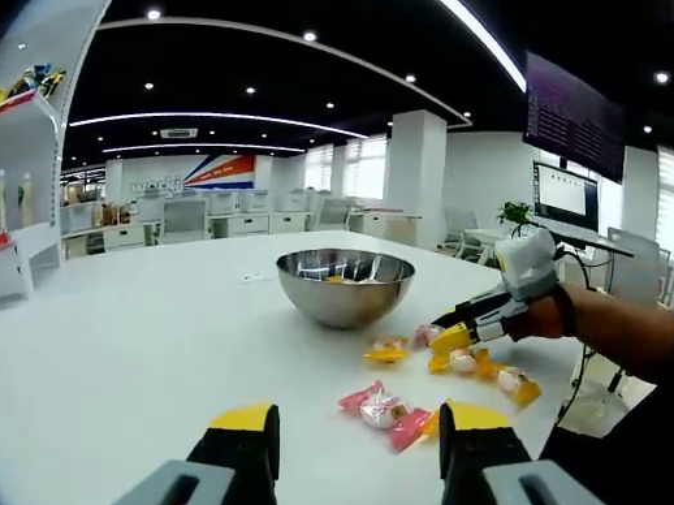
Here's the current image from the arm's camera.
pixel <432, 108> observed depth (metres):
4.18
farthest of pixel <165, 380> and pixel <130, 275>:
pixel <130, 275>
point-to-point distance pixel <432, 108>–pixel <165, 380> (metres):
5.12
